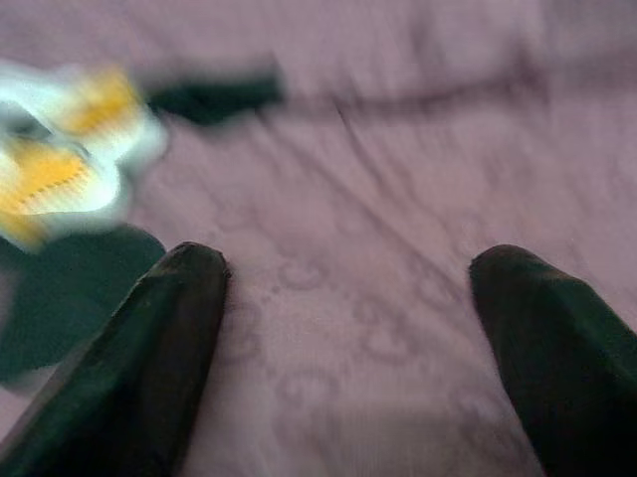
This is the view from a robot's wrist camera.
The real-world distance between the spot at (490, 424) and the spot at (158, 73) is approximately 17 cm.
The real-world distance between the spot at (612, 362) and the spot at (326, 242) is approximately 7 cm.
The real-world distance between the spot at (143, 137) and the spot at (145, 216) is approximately 3 cm.
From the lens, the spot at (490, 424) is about 8 cm away.
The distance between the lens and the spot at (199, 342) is 8 cm.
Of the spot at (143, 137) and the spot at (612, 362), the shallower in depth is the spot at (612, 362).
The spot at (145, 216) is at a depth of 12 cm.
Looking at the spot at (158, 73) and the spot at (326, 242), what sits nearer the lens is the spot at (326, 242).
